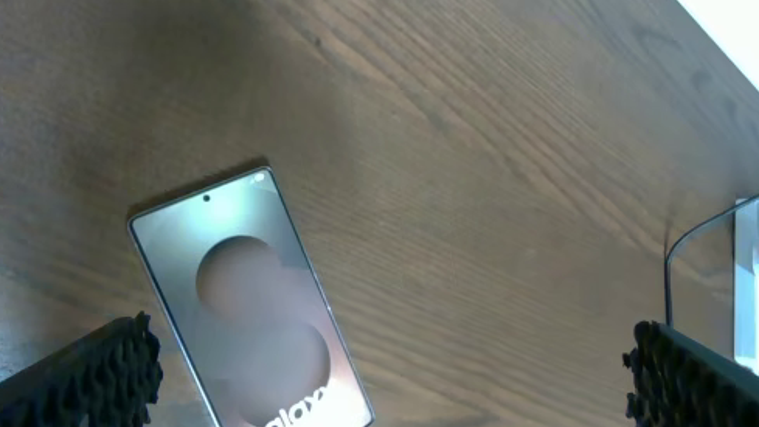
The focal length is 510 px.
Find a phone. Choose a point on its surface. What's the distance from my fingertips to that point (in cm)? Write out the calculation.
Where the fingertips would meet: at (399, 350), depth ≈ 9.5 cm
Phone: at (225, 261), depth ≈ 26.7 cm
Ahead = object depth - fingertip depth = 26.7 - 9.5 = 17.2 cm
Right of the fingertips ≈ -9.4 cm
Down from the fingertips ≈ 1.4 cm
Total distance = √(ahead² + right² + down²) = √(17.2² + (-9.4)² + 1.4²) = 19.7 cm
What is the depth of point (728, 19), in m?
0.648
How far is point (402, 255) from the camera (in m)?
0.335
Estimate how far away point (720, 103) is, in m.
0.670
